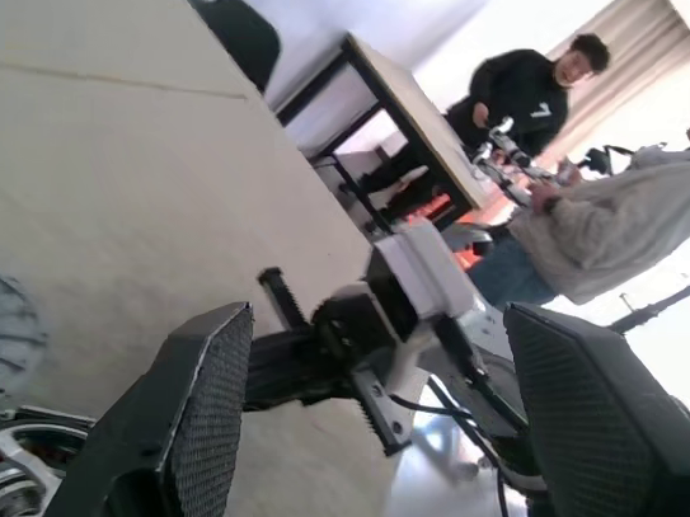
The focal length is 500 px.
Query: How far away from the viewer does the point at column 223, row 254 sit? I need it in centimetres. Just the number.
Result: 37.3
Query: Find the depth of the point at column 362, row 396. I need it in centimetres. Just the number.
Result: 23.3
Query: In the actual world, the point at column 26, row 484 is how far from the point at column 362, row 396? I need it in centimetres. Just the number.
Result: 13.7
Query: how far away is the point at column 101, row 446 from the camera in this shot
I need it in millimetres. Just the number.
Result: 60
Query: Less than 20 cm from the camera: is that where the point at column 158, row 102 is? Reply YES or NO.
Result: NO
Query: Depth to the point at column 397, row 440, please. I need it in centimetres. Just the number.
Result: 22.2
